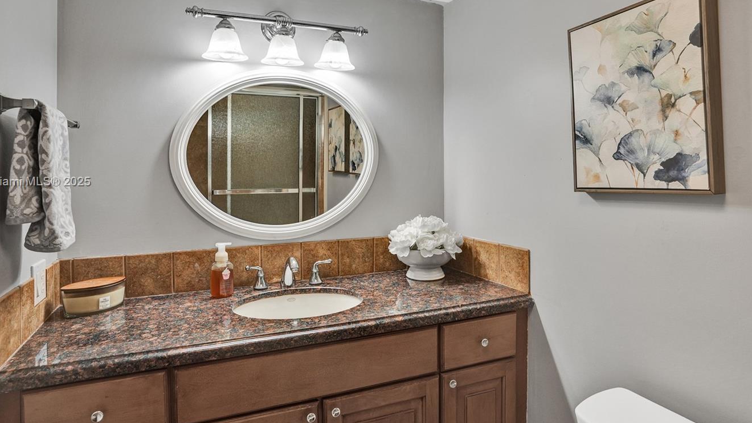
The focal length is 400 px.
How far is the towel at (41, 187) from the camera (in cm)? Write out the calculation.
Edges: (38, 103), (49, 253)
Physical size ≈ 37.1 cm
Apparent size = √((49 - 38)² + (253 - 103)²) = 150 px
Distance = focal length · physical size / apparent size = 400 · 37.1 / 150 = 98.9 cm
